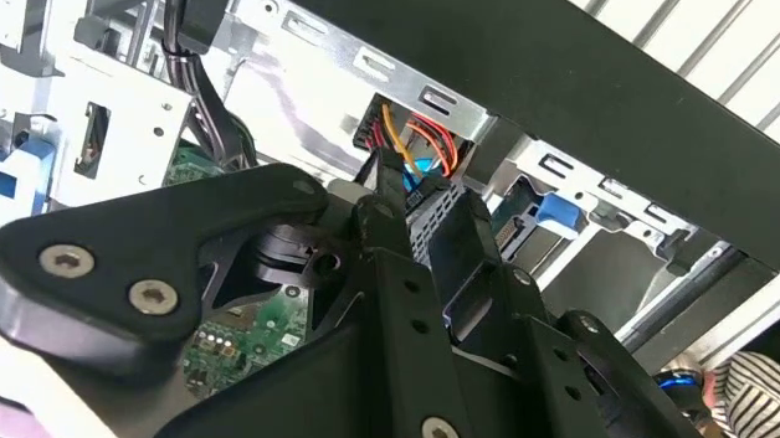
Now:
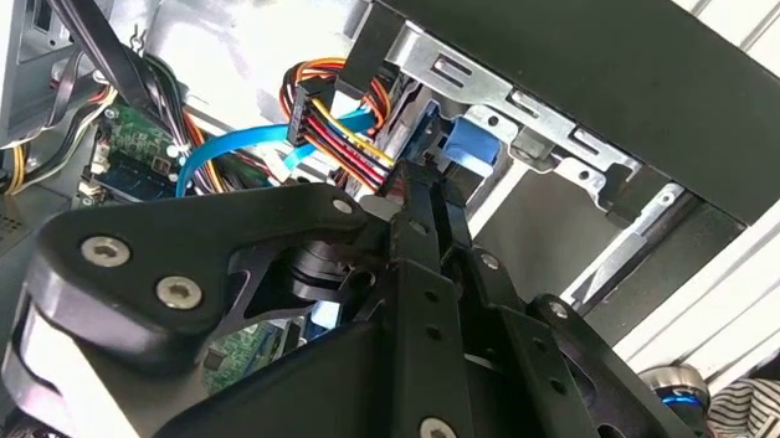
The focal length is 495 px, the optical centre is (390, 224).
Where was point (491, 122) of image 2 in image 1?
[577, 196]
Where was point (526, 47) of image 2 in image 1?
[622, 152]
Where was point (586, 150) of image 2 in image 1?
[657, 220]
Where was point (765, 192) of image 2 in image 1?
out of view
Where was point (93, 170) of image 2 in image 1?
hidden
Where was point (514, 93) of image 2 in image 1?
[605, 181]
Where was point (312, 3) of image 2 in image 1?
[451, 119]
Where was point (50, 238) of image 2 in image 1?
on the gripper
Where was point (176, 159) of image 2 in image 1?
hidden
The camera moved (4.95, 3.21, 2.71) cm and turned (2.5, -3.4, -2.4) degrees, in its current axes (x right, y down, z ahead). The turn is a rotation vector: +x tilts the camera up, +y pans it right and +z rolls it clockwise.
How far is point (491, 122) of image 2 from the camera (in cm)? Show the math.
In image 1: (577, 196)
Lens distortion: small
With the camera's turn undone = (577, 196) rotated by (-2.5, 3.4, 2.4) degrees = (612, 226)
Parallax in x = 612 − 491 = 121 px
Pixels from centre = 612 − 390 = 222 px
Depth = (focal length × move right − pixels from centre × move ahead) / parallax = (495 × 4.95 − 222 × 2.71) / 121 = (2450.25 − 601.62) / 121 = 1848.63 / 121 = 15.3 cm
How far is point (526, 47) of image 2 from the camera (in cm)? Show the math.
In image 1: (622, 152)
Lens distortion: small
With the camera's turn undone = (622, 152) rotated by (-2.5, 3.4, 2.4) degrees = (660, 183)
Parallax in y = 183 − 47 = 136 px
Pixels from centre = 183 − 224 = -41 px
Depth = (focal length × move down − pixels from centre × move ahead) / parallax = (495 × 3.21 − (-41) × 2.71) / 136 = (1588.95 − (-111.11)) / 136 = 1700.06 / 136 = 12.5 cm
